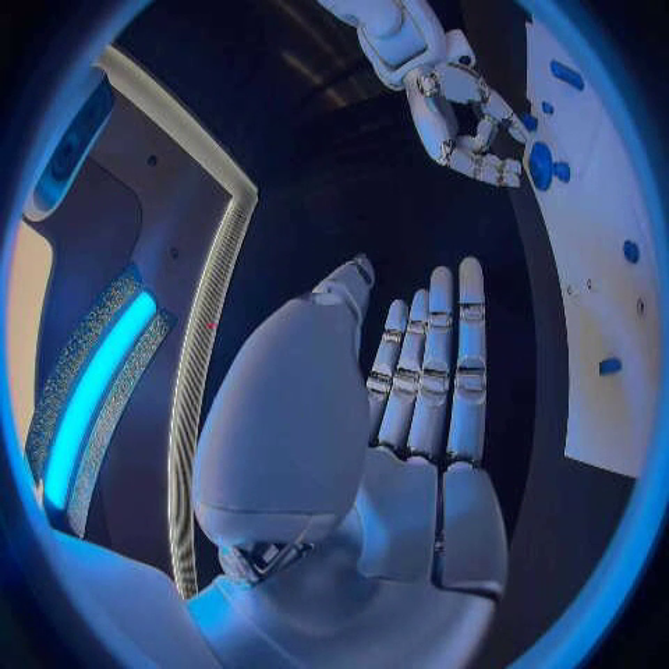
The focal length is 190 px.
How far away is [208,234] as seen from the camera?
1169 mm

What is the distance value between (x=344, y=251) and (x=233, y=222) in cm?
110.3

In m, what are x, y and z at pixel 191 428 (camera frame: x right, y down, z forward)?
(-0.976, 0.507, 0.977)

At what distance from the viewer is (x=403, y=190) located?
0.823 meters

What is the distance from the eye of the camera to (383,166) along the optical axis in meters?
0.935

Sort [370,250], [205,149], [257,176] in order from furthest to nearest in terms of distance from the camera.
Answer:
[257,176] > [205,149] > [370,250]

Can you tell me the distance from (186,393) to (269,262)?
90.3cm

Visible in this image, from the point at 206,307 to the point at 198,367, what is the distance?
0.345m

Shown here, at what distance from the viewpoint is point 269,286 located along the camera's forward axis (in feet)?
3.479

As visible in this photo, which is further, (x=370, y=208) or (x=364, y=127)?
(x=364, y=127)

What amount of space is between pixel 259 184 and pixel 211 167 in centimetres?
52.9

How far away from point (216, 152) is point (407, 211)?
5.283 feet

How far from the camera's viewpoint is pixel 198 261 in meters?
1.114

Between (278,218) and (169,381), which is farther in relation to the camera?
(278,218)

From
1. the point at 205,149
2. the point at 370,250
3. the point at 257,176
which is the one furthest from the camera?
the point at 257,176

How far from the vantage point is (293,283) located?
0.972 metres

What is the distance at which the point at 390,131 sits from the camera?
1013 mm

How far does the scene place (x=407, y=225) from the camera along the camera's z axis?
76.1 cm

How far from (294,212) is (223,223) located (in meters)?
0.633

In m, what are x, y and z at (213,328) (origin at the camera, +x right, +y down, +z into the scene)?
(-0.893, -0.033, 1.194)

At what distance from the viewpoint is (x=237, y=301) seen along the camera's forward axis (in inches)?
46.55

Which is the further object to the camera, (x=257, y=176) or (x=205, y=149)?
(x=257, y=176)

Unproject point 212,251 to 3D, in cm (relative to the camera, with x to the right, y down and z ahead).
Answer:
(-94.3, -49.8, 119.1)
